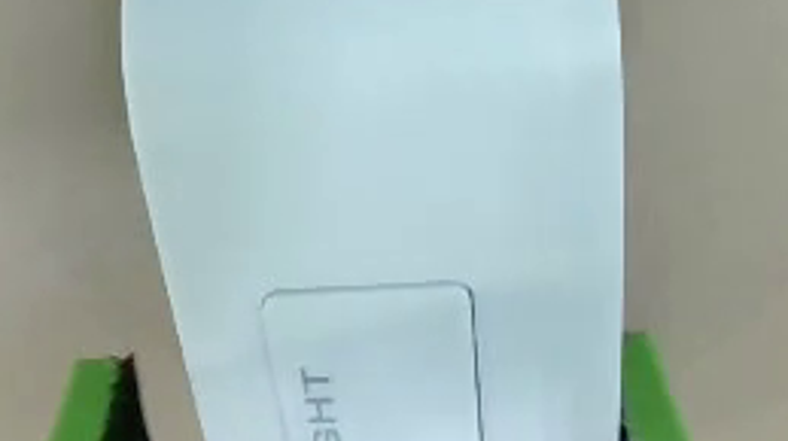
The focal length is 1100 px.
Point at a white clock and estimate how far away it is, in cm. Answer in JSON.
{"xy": [372, 59], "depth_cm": 9.7}
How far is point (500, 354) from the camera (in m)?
0.109
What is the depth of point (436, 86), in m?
0.097
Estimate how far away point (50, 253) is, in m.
0.190
